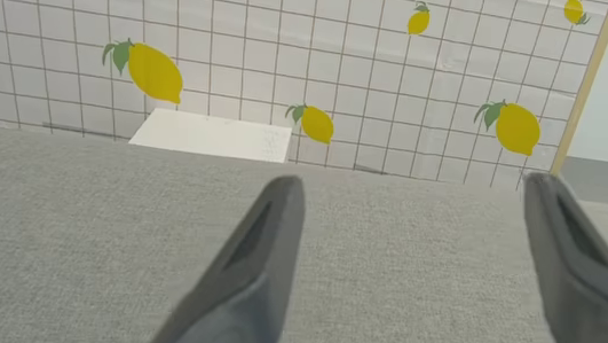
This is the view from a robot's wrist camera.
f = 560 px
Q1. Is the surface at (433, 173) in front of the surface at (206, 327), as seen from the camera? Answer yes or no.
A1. No

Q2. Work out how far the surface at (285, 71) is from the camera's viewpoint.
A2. 88.2 centimeters

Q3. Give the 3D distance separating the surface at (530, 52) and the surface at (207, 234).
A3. 68.4 centimeters

